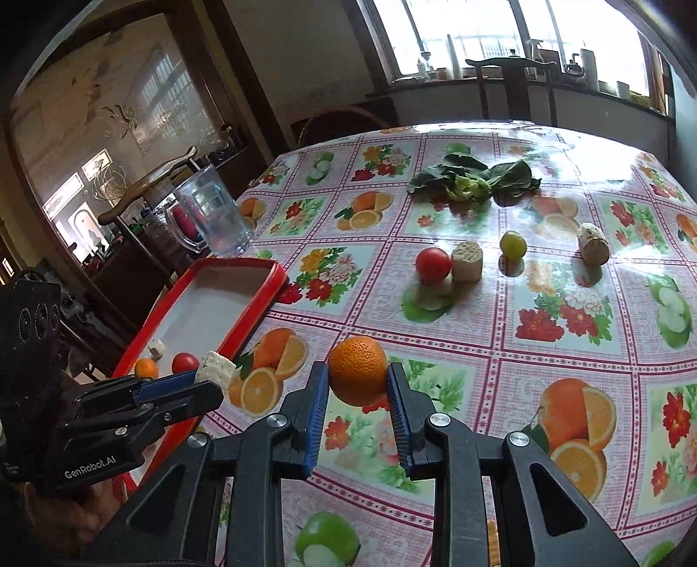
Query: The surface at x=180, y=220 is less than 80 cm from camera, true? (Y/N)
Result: Y
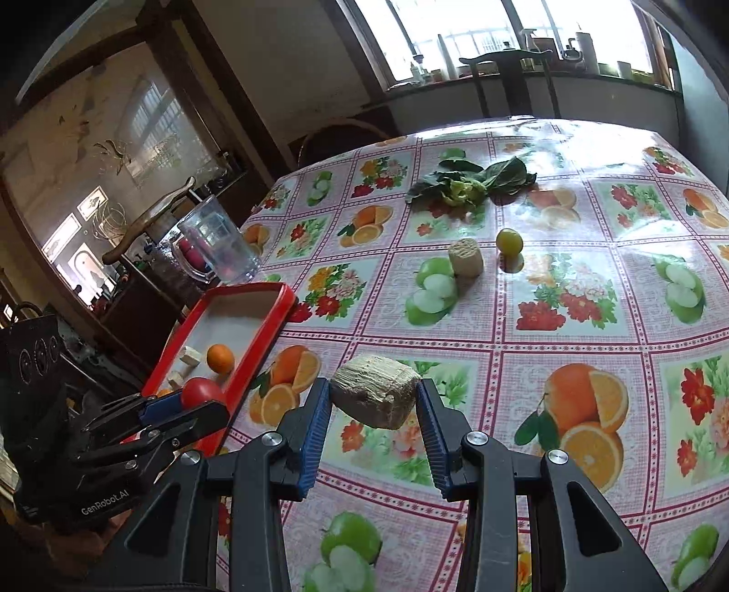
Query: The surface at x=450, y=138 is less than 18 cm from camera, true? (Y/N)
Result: N
